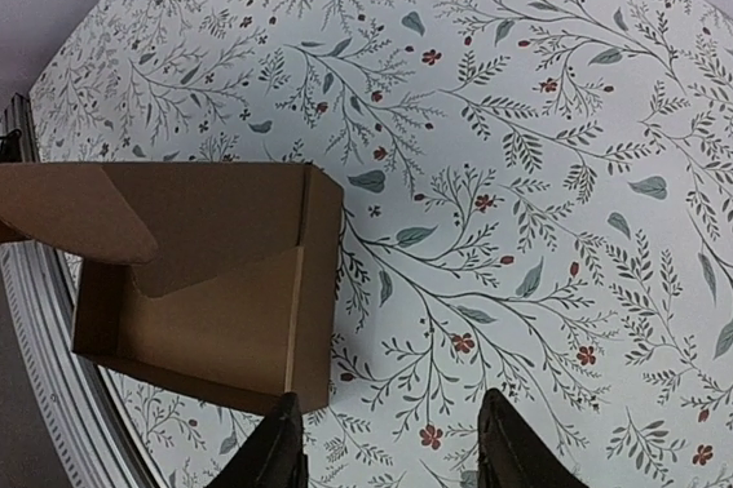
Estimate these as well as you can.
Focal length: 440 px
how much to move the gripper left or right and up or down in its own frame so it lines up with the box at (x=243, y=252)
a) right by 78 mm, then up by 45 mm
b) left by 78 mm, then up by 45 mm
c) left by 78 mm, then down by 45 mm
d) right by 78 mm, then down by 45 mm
c
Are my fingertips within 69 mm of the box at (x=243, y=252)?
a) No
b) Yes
a
